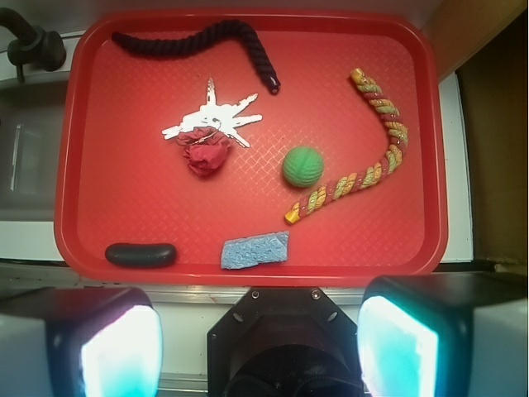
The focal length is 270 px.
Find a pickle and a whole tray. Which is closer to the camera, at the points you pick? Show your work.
Pickle: pixel (140, 255), depth ≈ 26.4 cm
Whole tray: pixel (281, 112), depth ≈ 29.8 cm
Comparison: 26.4 < 29.8
Closer: pickle
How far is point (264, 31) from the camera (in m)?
0.307
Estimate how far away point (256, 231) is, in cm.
28.8
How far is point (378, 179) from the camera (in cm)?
28.1
